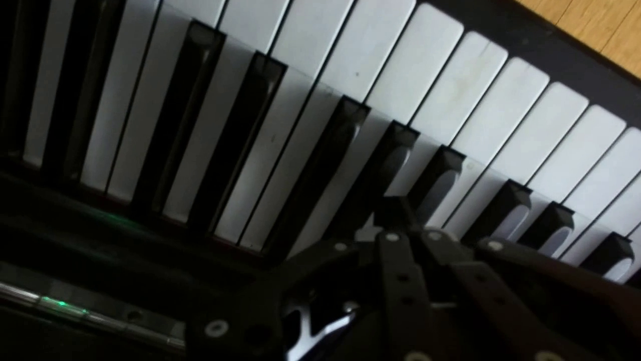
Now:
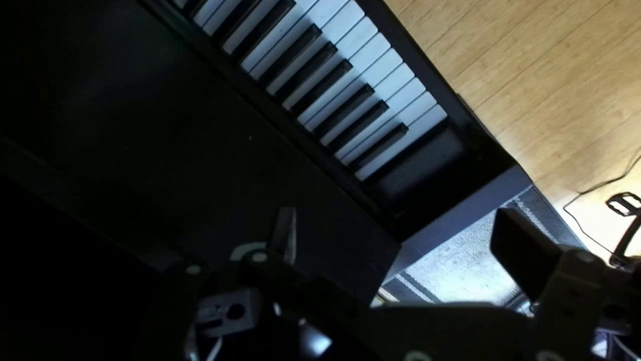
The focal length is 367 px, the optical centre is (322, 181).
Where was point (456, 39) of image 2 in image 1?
hidden
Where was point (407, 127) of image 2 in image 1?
[625, 237]
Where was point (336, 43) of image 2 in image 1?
[413, 121]
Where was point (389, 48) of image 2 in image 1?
[550, 86]
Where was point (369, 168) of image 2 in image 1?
hidden
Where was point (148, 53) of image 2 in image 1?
out of view
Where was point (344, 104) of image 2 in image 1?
[466, 239]
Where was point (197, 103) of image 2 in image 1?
out of view
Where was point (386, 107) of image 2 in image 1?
[572, 217]
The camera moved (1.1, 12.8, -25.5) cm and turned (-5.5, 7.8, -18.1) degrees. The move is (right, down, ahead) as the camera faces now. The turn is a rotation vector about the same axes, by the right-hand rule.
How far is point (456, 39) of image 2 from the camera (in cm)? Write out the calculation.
In image 1: hidden, so can't triangulate
Depth: about 117.4 cm
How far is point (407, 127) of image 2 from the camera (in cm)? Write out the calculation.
In image 1: (625, 237)
Lens distortion: small
Without the rotation = (625, 237) rotated by (5.5, -7.8, 18.1) degrees = (522, 272)
Parallax in y = 272 - 127 = 145 px
Pixels from centre = 272 - 181 = 91 px
Depth = (focal length * move down - pixels from centre * move ahead) / parallax = (367 * 12.8 - 91 * (-25.5)) / 145 = (4697.6 - (-2320.5)) / 145 = 7018.1 / 145 = 48.4 cm
